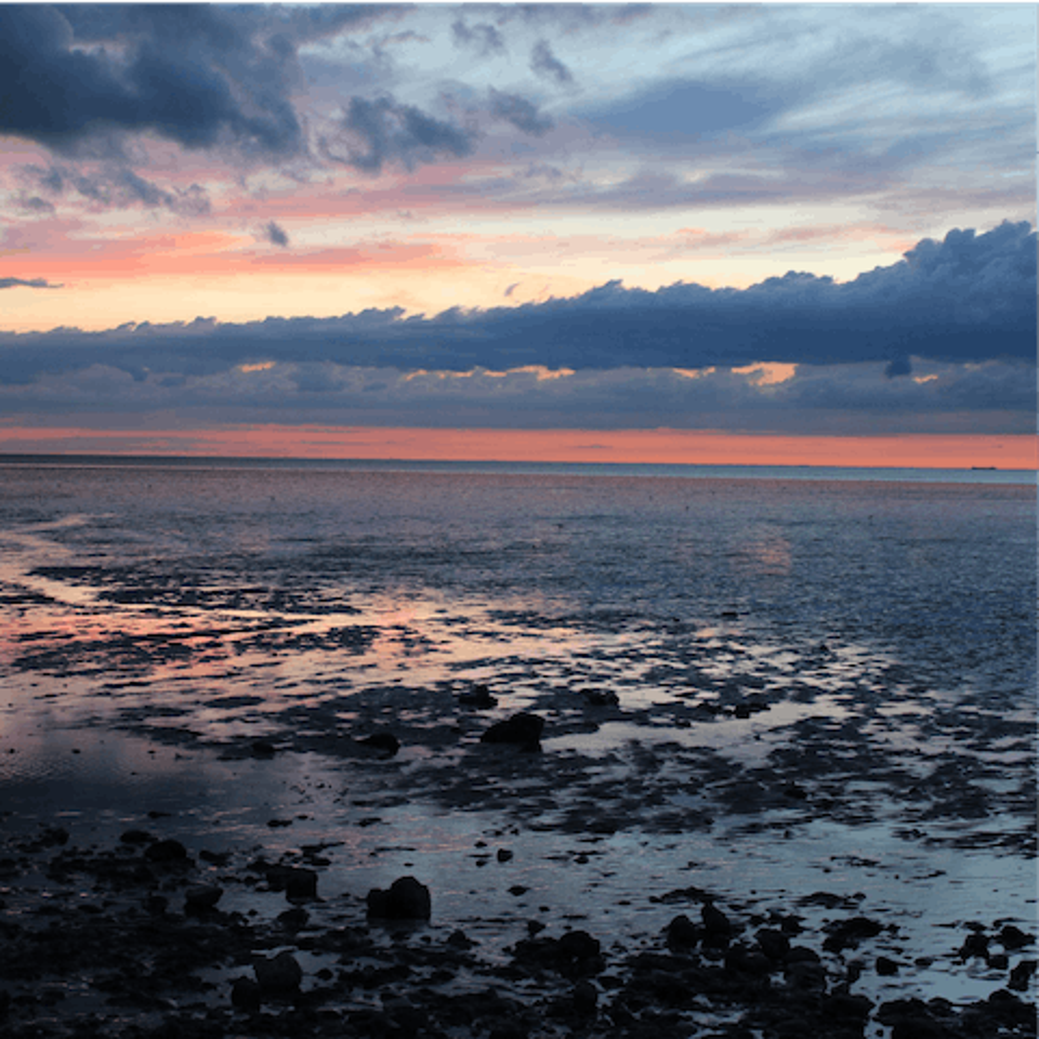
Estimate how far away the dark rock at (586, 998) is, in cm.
918.8
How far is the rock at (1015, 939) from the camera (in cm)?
1068.8
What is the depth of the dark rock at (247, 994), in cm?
914.8
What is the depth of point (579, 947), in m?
10.195
